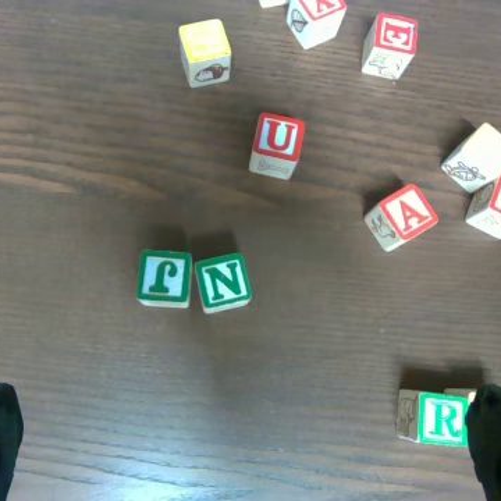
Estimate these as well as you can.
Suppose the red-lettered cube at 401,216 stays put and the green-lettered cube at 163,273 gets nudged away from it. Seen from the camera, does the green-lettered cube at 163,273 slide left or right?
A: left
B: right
A
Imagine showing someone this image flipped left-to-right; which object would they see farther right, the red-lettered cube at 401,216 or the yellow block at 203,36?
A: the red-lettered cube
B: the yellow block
B
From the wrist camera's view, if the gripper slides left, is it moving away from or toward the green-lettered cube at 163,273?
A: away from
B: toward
B
